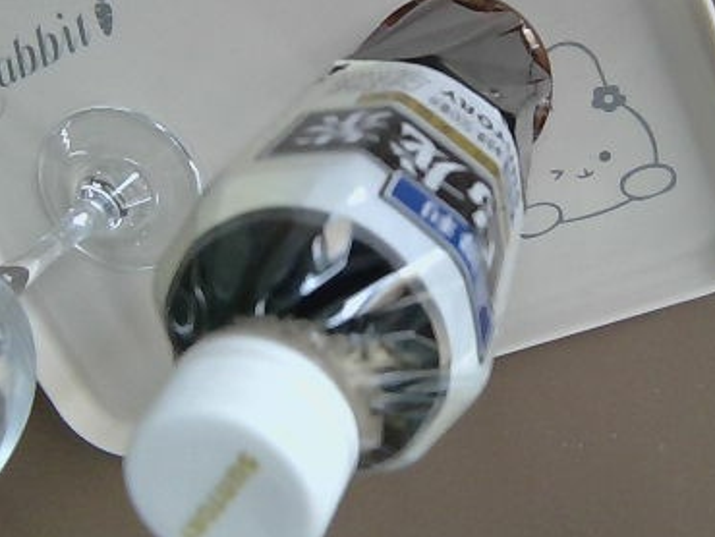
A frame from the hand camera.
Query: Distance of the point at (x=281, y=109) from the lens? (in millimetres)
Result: 328
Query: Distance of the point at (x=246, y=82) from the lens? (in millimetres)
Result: 326
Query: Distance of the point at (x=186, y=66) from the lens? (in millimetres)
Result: 329
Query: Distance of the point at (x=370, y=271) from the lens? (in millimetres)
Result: 140
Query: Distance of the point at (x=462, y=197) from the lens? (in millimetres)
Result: 165
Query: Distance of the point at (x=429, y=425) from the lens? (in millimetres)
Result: 148
